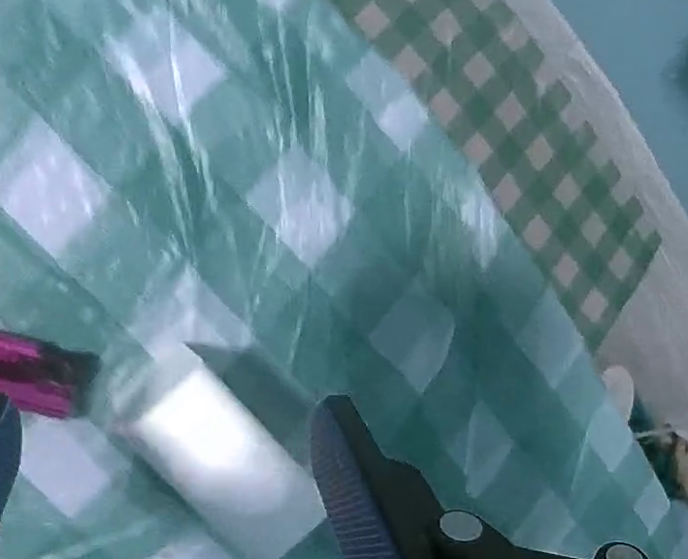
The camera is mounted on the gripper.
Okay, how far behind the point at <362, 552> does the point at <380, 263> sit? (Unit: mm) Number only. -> 129
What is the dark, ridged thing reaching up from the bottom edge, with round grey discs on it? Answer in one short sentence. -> It is a finger of the gripper.
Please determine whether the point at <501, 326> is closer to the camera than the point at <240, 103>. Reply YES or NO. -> NO
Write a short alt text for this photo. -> Gripper beside a white object on shiny checkered cloth
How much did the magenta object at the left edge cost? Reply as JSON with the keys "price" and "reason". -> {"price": null, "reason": "The photo can't show what it cost."}
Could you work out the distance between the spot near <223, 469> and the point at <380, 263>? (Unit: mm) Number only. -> 100
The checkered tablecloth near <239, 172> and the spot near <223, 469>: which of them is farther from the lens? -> checkered tablecloth
